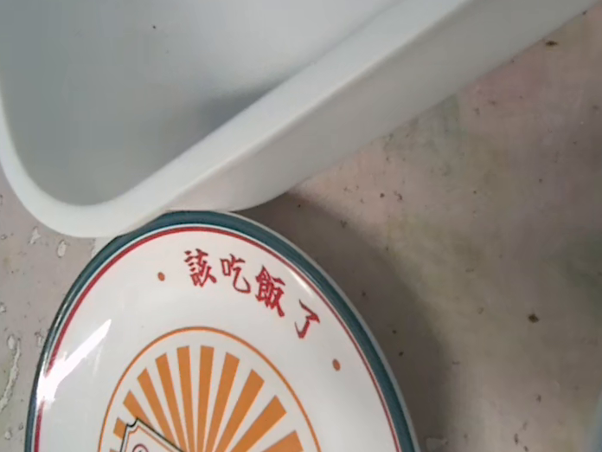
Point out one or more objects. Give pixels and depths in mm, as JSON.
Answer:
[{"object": "countertop", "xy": [521, 109], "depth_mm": 159}, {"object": "plastic bin", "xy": [204, 36], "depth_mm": 231}]

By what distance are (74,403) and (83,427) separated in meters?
0.01

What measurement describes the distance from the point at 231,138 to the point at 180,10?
0.452 ft

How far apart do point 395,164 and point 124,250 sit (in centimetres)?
11.2

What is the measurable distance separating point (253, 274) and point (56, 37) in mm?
100

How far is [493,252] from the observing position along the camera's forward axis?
0.16 m

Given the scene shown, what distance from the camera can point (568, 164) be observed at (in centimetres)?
15.2

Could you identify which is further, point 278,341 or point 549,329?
point 278,341

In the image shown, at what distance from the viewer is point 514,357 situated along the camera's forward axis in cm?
15.7

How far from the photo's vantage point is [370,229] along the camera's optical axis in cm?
18.6

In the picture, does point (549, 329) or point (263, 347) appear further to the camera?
point (263, 347)

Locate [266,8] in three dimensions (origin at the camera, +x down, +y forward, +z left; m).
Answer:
(-0.073, 0.212, 0.011)

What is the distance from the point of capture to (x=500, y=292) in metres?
0.16

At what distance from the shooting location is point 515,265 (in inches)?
6.23

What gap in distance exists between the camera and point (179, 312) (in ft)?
0.74

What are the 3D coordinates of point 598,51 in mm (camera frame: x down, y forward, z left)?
(-43, 149, -78)

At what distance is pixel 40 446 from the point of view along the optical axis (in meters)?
0.25

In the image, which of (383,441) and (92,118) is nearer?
(383,441)
